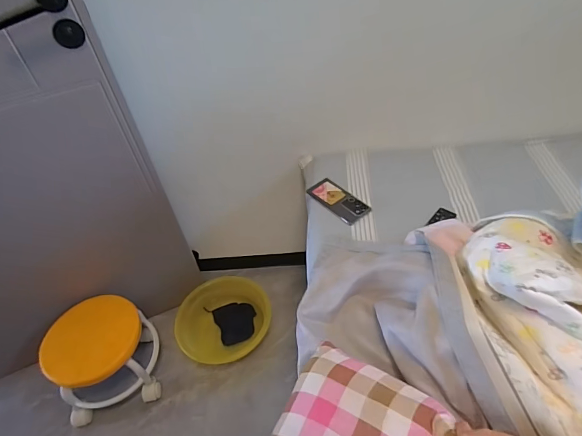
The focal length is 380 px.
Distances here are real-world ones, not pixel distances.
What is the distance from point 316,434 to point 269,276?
2.891ft

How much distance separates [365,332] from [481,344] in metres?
0.204

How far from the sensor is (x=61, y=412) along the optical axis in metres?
1.076

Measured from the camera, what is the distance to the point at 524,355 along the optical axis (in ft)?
1.748

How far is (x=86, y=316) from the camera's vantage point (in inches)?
41.18

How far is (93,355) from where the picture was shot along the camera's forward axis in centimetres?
100.1

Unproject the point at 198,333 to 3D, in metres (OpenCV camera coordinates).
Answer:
(-0.292, 0.367, 1.212)

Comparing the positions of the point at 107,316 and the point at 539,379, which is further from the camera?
the point at 107,316

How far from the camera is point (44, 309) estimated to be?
1.268 m

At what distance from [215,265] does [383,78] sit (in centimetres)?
89.0

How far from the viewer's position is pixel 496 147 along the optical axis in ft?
3.780

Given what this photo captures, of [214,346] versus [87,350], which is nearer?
[87,350]

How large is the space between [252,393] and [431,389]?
2.180 feet

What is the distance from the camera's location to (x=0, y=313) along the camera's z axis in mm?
1204

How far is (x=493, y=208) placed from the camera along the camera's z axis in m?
1.194

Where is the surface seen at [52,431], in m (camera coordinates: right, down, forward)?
(-0.662, 0.594, 1.058)

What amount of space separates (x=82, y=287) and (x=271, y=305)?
648mm

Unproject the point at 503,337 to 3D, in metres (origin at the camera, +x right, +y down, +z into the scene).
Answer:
(0.307, 0.173, 0.553)

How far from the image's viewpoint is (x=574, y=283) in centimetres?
51.2

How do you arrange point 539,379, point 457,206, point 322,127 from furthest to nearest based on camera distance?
point 322,127, point 457,206, point 539,379

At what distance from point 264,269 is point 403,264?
76.9 cm

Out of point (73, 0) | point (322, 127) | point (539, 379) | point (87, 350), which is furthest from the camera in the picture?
point (322, 127)

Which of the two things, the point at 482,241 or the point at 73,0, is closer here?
the point at 482,241
